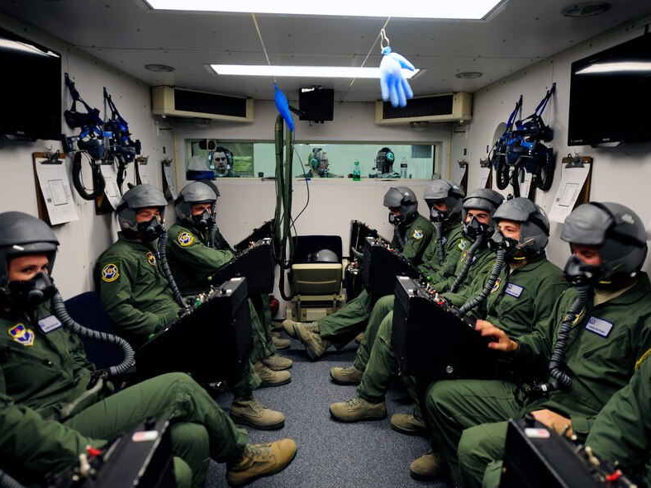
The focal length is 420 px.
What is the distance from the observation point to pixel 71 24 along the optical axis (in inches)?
88.8

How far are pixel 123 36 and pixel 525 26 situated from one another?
2274 mm

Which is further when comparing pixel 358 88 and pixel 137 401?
pixel 358 88

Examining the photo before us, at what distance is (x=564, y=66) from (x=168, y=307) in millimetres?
3079

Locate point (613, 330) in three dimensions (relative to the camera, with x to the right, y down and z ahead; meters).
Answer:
(1.20, 0.36, 1.71)

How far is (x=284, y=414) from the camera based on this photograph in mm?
2936

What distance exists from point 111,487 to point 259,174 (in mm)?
4128

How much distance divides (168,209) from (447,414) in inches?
141

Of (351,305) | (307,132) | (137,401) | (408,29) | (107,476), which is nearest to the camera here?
(107,476)

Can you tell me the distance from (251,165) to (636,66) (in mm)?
3923

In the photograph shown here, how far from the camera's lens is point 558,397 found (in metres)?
1.83

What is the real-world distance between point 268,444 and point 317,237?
266 cm

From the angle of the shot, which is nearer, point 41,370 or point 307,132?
point 41,370

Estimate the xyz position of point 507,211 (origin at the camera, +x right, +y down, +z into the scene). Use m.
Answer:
(1.04, -0.18, 2.37)

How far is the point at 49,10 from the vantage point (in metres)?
2.05

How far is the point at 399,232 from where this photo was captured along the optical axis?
4.19 metres

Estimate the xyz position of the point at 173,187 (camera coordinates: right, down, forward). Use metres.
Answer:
(-1.62, -0.61, 4.51)

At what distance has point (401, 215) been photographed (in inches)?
157

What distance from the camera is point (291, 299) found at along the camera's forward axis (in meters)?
4.33

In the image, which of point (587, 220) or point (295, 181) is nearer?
point (587, 220)

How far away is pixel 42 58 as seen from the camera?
2.23 m

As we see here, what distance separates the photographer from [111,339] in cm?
197

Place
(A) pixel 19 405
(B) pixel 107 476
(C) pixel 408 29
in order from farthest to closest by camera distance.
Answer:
(C) pixel 408 29 → (A) pixel 19 405 → (B) pixel 107 476
